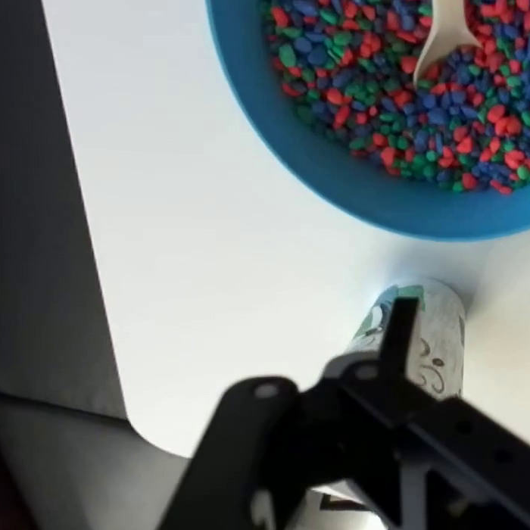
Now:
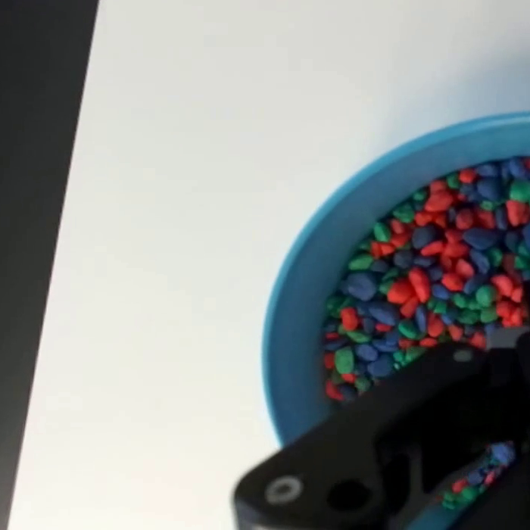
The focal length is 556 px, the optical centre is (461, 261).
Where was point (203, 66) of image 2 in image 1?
out of view
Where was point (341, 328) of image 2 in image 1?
[277, 29]
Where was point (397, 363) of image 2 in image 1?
[330, 50]
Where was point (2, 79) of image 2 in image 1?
out of view
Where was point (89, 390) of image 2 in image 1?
[124, 180]
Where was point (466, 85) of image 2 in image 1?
out of view
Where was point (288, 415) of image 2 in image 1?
[256, 107]
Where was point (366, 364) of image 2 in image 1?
[306, 56]
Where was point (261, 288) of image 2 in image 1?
hidden
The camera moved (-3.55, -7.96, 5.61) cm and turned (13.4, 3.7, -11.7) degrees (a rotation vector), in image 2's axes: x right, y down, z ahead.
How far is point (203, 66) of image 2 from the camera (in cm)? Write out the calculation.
Match in image 1: out of view, so can't triangulate
Estimated depth ≈ 21.4 cm
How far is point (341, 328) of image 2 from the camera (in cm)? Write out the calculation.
Match in image 1: (277, 29)
Lens distortion: small
Without the rotation = (277, 29) rotated by (-13.4, -3.7, 11.7) degrees = (287, 133)
Disparity in y = 133 − 328 = -195 px
Pixels from centre = 133 − 261 = -128 px
Depth = (focal length × move down − pixels from centre × move ahead) / disparity = (556 × (-7.96) − (-128) × 5.61) / (-195) = (-4425.76 − (-718.08)) / (-195) = -3707.68 / (-195) = 19.0 cm
